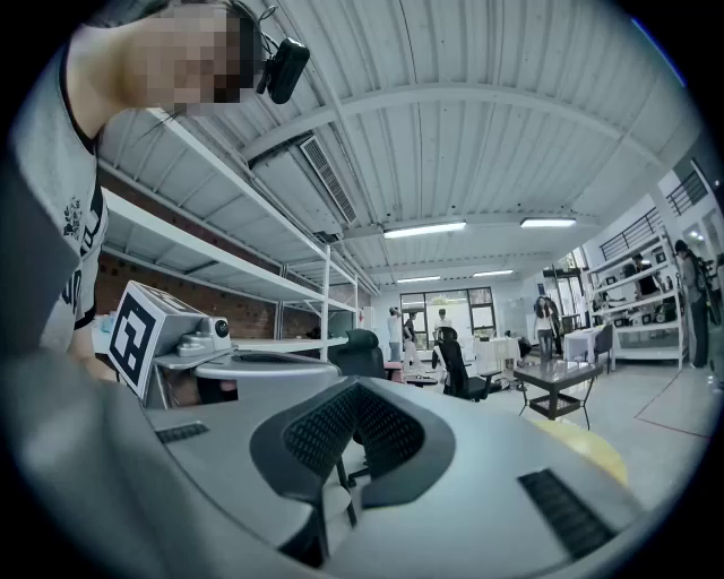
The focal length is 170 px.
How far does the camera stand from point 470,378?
5.039 feet

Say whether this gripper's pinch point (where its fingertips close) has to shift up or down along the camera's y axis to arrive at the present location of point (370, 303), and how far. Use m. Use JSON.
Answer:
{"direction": "down", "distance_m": 0.366}

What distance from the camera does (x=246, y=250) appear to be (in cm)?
132.4

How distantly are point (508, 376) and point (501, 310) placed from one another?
2517mm

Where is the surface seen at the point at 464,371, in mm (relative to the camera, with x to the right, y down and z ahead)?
(985, 785, 1390)

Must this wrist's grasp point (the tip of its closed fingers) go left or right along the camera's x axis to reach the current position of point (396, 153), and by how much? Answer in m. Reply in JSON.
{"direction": "right", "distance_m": 0.363}

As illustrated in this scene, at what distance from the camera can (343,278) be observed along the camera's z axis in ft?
7.42

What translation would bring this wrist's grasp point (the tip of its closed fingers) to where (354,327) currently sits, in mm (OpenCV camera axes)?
(-83, 484, 2256)

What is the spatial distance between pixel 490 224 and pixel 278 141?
2.89 m

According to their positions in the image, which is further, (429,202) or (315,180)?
(429,202)

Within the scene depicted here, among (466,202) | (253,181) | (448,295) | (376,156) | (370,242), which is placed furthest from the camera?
(448,295)

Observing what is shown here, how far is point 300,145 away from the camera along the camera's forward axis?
108.3 cm

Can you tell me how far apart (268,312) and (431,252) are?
3340mm

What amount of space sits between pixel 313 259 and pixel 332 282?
796 millimetres

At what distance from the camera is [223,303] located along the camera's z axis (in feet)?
3.65

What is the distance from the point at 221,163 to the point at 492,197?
9.498ft

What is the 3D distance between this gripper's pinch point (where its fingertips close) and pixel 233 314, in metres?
1.52

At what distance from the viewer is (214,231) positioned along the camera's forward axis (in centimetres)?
100.0

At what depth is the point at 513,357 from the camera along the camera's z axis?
2397 millimetres

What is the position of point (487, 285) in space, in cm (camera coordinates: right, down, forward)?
(369.9, -11.0, 435.3)

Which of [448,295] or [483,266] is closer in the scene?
[483,266]

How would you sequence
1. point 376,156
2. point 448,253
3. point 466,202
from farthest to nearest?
point 448,253
point 466,202
point 376,156

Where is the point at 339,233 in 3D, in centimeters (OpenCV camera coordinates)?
(-31.8, -84.1, 248.9)

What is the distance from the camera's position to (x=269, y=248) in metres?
1.39

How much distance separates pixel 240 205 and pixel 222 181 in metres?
0.20

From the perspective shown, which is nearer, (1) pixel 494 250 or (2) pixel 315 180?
(2) pixel 315 180

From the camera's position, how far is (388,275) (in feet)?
14.91
